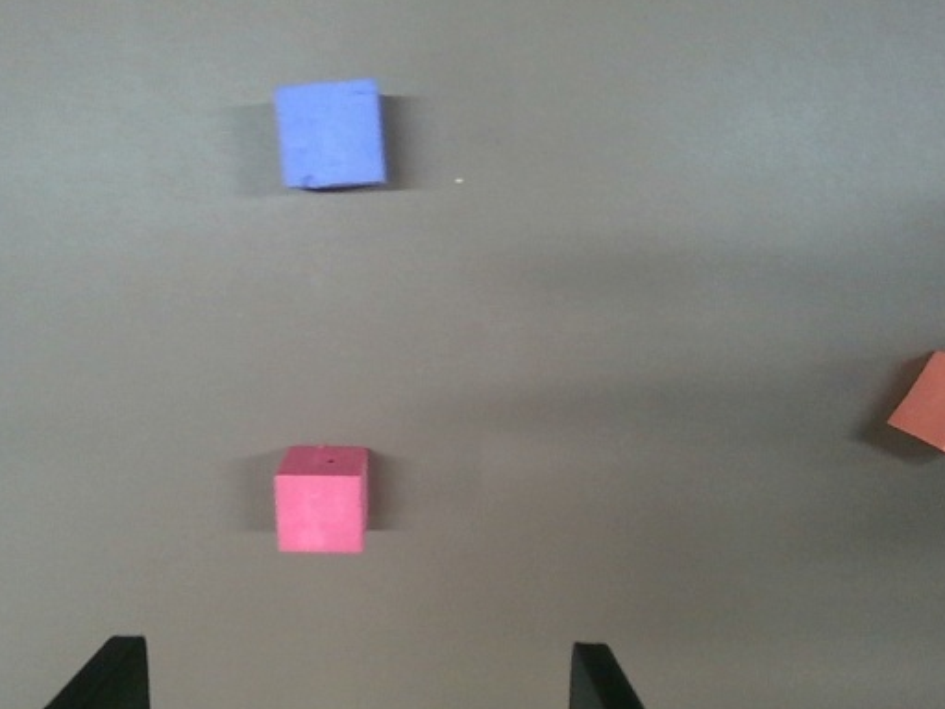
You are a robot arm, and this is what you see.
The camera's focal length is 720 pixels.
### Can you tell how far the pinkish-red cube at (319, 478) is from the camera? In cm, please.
50.0 cm

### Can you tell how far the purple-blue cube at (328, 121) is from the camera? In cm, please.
43.1 cm

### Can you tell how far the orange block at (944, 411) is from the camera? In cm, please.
48.9 cm

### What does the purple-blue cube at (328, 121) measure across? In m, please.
0.062 m

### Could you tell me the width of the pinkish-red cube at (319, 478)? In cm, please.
6.4 cm

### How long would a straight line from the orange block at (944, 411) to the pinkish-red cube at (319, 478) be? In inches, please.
17.1 in

